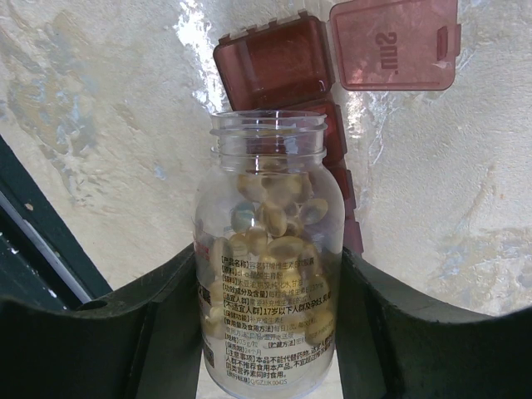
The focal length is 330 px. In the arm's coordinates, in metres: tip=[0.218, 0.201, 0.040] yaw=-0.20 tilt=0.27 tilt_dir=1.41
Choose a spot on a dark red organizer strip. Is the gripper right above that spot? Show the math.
Dark red organizer strip: at (279, 61)
Where the gripper would land: (269, 243)
Gap right in the image ≈ 0.003 m
Gap up in the image ≈ 0.075 m
Image right, in the arm's axes = (cos(yaw), sin(yaw)) = (cos(-0.20), sin(-0.20)) = (0.980, -0.199)
Image up, in the arm's axes = (-sin(yaw), cos(yaw)) = (0.199, 0.980)
Move = gap right · image right + gap up · image up = 0.003 · (0.980, -0.199) + 0.075 · (0.199, 0.980) = (0.018, 0.073) m
Target = tip + move = (0.218, 0.201) + (0.018, 0.073) = (0.236, 0.274) m
Distance to move = √(0.018² + 0.073²) = 0.075 m
Lined up (within 0.02 m)? 0.075 ≥ 0.02, so no
